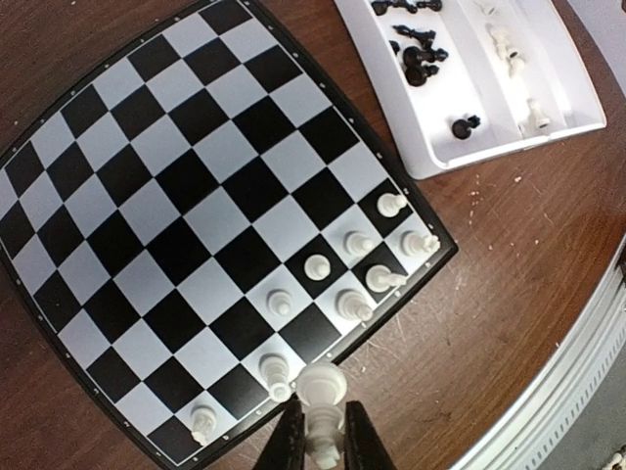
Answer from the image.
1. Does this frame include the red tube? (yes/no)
no
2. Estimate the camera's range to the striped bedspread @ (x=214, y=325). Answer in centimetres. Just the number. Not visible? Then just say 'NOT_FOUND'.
NOT_FOUND
